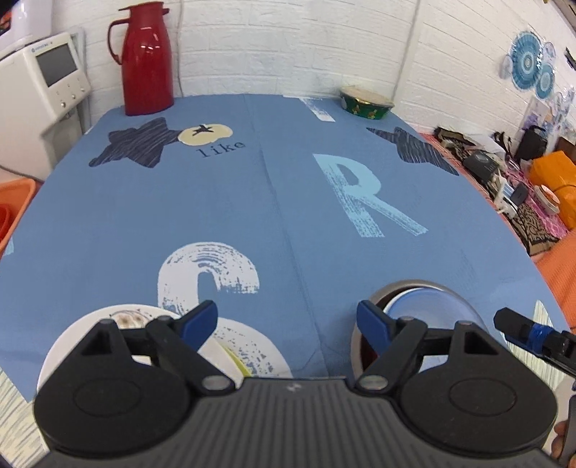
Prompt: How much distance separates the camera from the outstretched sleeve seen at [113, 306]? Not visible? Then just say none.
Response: none

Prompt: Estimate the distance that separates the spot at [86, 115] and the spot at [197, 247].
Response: 27.4 inches.

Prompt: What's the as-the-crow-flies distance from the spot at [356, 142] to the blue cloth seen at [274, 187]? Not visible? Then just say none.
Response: 9.8 inches.

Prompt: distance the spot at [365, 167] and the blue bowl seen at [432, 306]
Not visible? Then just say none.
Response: 11.9 inches.

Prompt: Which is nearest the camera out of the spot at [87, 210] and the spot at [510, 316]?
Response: The spot at [510, 316].

